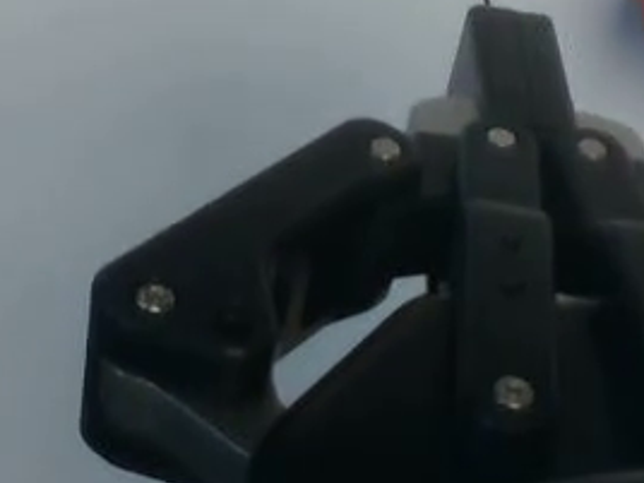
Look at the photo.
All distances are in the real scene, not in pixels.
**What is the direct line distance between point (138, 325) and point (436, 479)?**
3.8 cm

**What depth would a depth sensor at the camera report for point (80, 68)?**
41.9 cm

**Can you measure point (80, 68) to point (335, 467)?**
30.0 cm

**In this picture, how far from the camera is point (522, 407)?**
13.5 cm

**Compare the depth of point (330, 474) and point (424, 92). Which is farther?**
point (424, 92)

